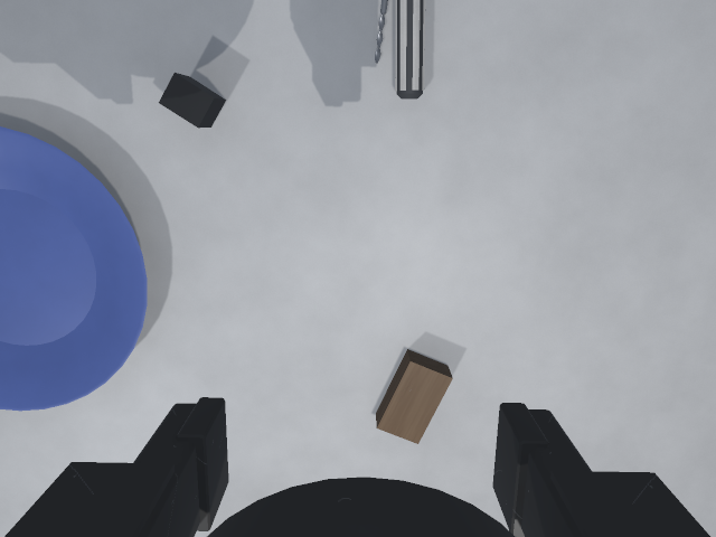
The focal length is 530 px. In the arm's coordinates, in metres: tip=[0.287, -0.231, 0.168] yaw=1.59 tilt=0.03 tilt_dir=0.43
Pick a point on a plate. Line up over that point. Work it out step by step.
Plate: at (62, 278)
Going straight down, the gripper lands at: (357, 239)
Offset right in the picture ≈ -0.221 m
Offset up in the picture ≈ -0.032 m
Picture right, in the arm's axes = (cos(yaw), sin(yaw)) = (cos(1.59), sin(1.59)) = (-0.019, 1.000)
Picture up, in the arm's axes = (-sin(yaw), cos(yaw)) = (-1.000, -0.019)
Move = offset right · picture right + offset up · picture up = -0.221 · (-0.019, 1.000) + (-0.032) · (-1.000, -0.019) = (0.036, -0.220) m
Target = tip + move = (0.287, -0.231) + (0.036, -0.220) = (0.323, -0.451) m
Length of the move = √(0.036² + (-0.220)²) = 0.223 m
Lined up before the move (within 0.02 m)? 0.223 ≥ 0.02, so no
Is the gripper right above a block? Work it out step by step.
Block: at (413, 396)
Going straight down, the gripper lands at: (357, 239)
Offset right in the picture ≈ 0.045 m
Offset up in the picture ≈ -0.117 m
Picture right, in the arm's axes = (cos(yaw), sin(yaw)) = (cos(1.59), sin(1.59)) = (-0.019, 1.000)
Picture up, in the arm's axes = (-sin(yaw), cos(yaw)) = (-1.000, -0.019)
Move = offset right · picture right + offset up · picture up = 0.045 · (-0.019, 1.000) + (-0.117) · (-1.000, -0.019) = (0.116, 0.047) m
Target = tip + move = (0.287, -0.231) + (0.116, 0.047) = (0.403, -0.184) m
Length of the move = √(0.116² + 0.047²) = 0.125 m
Lined up (within 0.02 m)? 0.125 ≥ 0.02, so no
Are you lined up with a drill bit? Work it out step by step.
Drill bit: at (380, 29)
Going straight down, the gripper lands at: (357, 239)
Offset right in the picture ≈ 0.013 m
Offset up in the picture ≈ 0.144 m
Picture right, in the arm's axes = (cos(yaw), sin(yaw)) = (cos(1.59), sin(1.59)) = (-0.019, 1.000)
Picture up, in the arm's axes = (-sin(yaw), cos(yaw)) = (-1.000, -0.019)
Move = offset right · picture right + offset up · picture up = 0.013 · (-0.019, 1.000) + 0.144 · (-1.000, -0.019) = (-0.144, 0.010) m
Target = tip + move = (0.287, -0.231) + (-0.144, 0.010) = (0.143, -0.221) m
Length of the move = √((-0.144)² + 0.010²) = 0.144 m
Lined up (within 0.02 m)? 0.144 ≥ 0.02, so no
